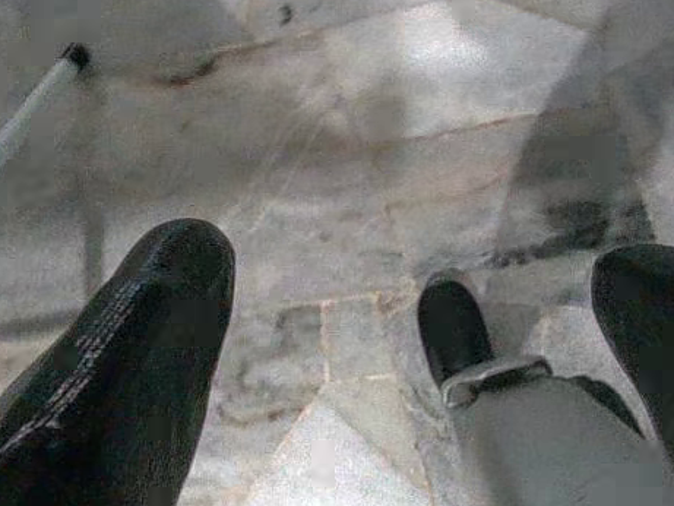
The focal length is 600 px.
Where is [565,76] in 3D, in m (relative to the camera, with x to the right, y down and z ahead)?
(0.247, -0.192, 0.616)

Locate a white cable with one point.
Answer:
(3, 142)

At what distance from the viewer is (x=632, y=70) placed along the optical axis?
60.4 centimetres

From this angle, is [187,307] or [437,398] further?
[437,398]

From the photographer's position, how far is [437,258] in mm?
627

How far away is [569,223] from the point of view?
23.94 inches

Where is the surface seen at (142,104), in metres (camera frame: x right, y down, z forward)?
(-0.224, -0.171, 0.686)

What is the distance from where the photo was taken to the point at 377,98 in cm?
64.6

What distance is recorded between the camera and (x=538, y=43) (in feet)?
2.04

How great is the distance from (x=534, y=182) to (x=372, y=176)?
0.576 ft

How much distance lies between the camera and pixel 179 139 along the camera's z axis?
0.68 m

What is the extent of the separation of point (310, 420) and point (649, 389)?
22.88 inches

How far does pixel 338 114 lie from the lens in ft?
2.14

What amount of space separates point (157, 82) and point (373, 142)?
261 mm

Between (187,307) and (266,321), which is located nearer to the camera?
(187,307)

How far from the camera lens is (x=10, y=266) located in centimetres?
70.2

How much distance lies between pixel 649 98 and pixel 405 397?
0.41 meters
